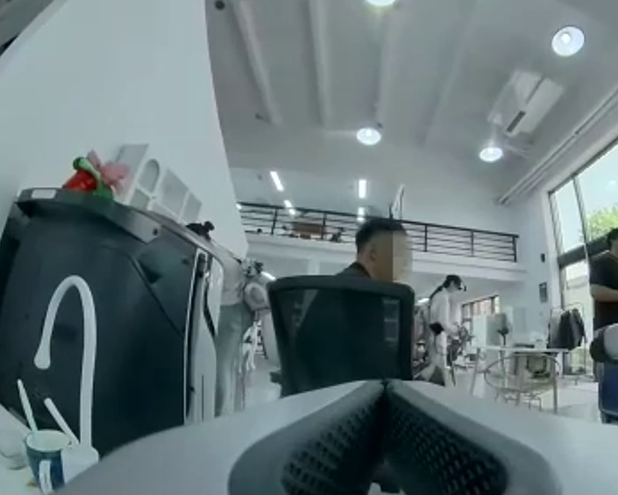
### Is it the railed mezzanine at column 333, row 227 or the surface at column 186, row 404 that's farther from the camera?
railed mezzanine at column 333, row 227

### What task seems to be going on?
No clear task is visible; the gripper isn't clearly holding anything, and people are sitting or standing around the room.

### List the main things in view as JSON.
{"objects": ["black gripper jaws", "office chair", "people", "large dark machine or case", "white curved tube", "mug", "red and green item", "white rack-like item", "ceiling lights", "mezzanine with railing", "tables", "large window"]}

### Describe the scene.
This is a bright, high-ceilinged indoor workspace with white walls, round ceiling lights and a railed upper level at the back. A person sits by a dark office chair in the middle, with other people standing around the room. A big dark object with a white curved tube and a mug near it is on the left, and tall windows are on the right.

